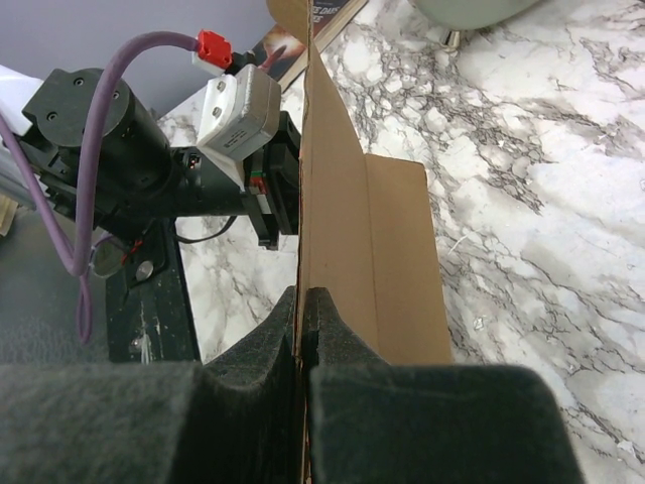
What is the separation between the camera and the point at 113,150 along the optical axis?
23.6cm

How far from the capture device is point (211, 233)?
0.53 m

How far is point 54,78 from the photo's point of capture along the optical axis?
9.53 inches

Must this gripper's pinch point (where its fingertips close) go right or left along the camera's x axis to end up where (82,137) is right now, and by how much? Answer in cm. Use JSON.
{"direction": "left", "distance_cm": 13.2}

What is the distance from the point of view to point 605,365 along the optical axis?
287mm

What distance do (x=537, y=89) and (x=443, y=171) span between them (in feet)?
0.44

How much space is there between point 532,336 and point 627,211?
134 millimetres

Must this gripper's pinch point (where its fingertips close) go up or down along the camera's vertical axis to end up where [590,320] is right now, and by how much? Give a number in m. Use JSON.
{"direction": "down", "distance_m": 0.041}

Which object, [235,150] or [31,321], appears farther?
[31,321]

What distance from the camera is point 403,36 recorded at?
1.795 ft

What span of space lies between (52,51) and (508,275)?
757 millimetres

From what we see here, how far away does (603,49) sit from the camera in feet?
1.33

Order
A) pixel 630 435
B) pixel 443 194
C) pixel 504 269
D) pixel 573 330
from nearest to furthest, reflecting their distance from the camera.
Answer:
pixel 630 435 → pixel 573 330 → pixel 504 269 → pixel 443 194

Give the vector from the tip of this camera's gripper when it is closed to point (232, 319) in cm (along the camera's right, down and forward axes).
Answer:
(-9.8, 6.7, 30.2)

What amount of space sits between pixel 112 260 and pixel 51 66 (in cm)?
35.6

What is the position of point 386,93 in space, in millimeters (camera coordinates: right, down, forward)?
(80, -194, 511)

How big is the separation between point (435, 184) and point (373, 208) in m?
0.18

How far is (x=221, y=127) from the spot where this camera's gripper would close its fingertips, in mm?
123

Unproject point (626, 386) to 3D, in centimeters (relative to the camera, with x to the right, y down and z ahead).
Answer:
(21.3, 10.1, 27.7)

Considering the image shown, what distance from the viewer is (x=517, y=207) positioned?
14.54 inches

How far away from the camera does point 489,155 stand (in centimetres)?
40.6

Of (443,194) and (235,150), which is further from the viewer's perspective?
(443,194)

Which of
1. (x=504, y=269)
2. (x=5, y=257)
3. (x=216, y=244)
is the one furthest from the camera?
(x=5, y=257)

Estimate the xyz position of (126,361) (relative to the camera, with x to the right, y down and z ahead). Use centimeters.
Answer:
(-24.5, 14.6, 48.8)

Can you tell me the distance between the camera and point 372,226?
10.13 inches

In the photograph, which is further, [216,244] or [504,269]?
[216,244]

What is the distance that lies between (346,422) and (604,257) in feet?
1.20
